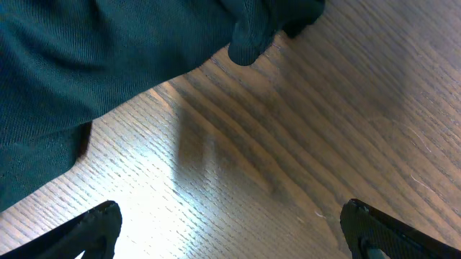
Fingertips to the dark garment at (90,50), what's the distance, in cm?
From the fingertips, the distance to the dark garment at (90,50) comes to 11.0 cm.

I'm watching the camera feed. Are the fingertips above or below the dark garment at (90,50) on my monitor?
In the photo, the fingertips are below the dark garment at (90,50).

